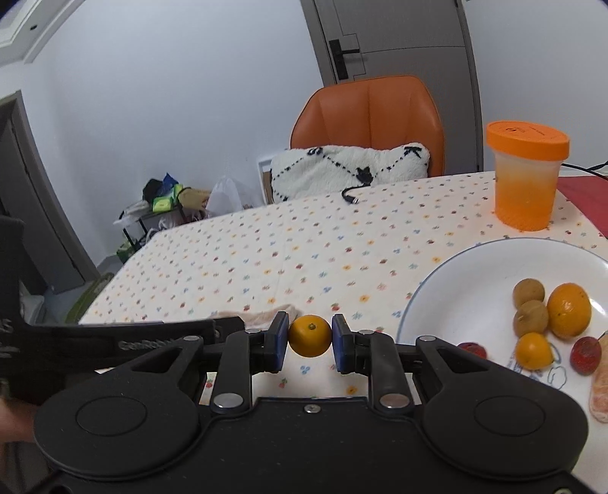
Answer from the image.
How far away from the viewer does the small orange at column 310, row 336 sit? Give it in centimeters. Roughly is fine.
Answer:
12 cm
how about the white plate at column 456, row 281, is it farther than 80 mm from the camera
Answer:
yes
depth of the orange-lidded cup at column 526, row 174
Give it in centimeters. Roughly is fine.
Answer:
22 cm
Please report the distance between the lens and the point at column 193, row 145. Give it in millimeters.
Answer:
1612 mm
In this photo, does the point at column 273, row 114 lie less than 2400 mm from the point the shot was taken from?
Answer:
yes
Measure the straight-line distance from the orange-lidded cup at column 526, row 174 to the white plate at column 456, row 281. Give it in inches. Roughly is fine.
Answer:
6 in
